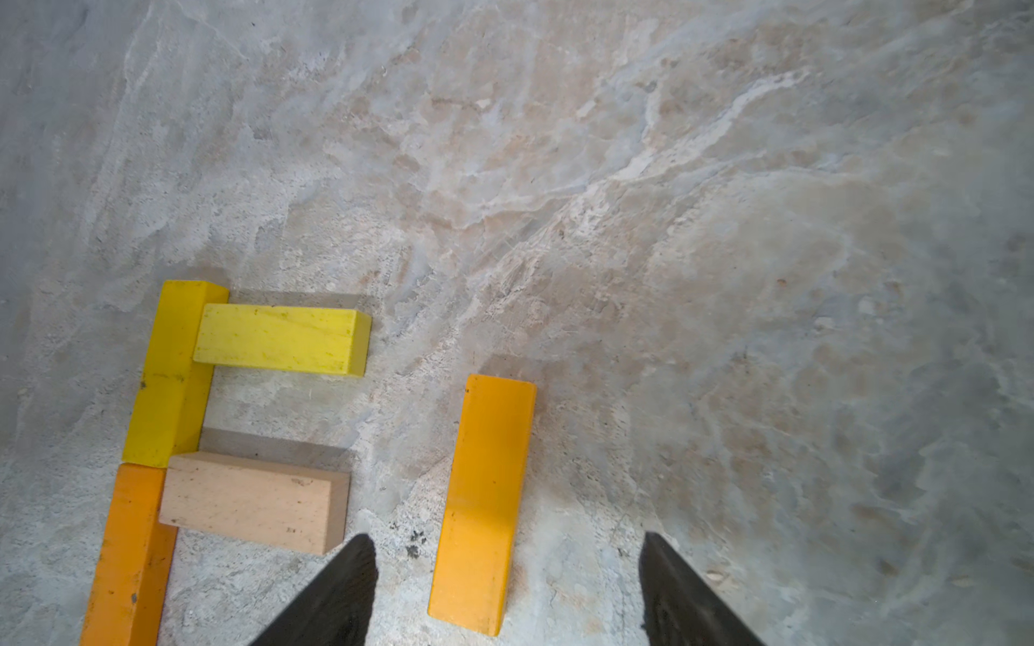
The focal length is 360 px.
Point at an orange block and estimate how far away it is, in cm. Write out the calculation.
Location: (127, 595)
Endpoints: (100, 552), (169, 566)
Apparent size = sqrt((169 - 100)^2 + (566 - 552)^2) = 70 px
Real size ≈ 3.3 cm
Depth = focal length * real size / apparent size = 360 * 3.3 / 70 = 17.0 cm
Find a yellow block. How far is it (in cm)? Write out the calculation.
Location: (479, 526)
Endpoints: (447, 499), (518, 510)
Apparent size = sqrt((518 - 447)^2 + (510 - 499)^2) = 72 px
Real size ≈ 2.9 cm
Depth = focal length * real size / apparent size = 360 * 2.9 / 72 = 14.5 cm
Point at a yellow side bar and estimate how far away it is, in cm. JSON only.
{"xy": [170, 405], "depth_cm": 18.7}
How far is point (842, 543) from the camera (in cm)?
13.2
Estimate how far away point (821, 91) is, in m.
0.16
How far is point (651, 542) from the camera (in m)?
0.09
